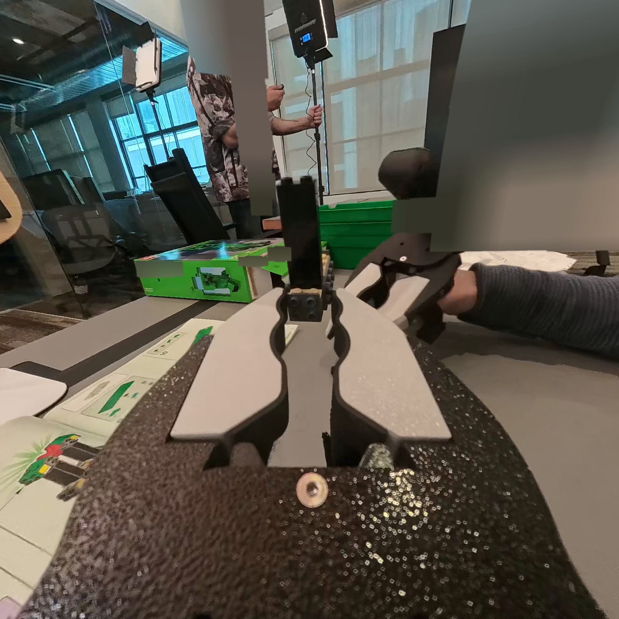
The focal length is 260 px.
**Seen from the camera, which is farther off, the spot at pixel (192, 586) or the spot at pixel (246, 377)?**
Looks like the spot at pixel (246, 377).

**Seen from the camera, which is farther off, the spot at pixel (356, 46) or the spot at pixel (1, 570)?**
Looks like the spot at pixel (356, 46).

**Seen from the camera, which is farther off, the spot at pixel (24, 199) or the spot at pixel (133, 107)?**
Looks like the spot at pixel (133, 107).

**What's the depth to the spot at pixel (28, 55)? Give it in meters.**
It's roughly 3.32 m from the lens.

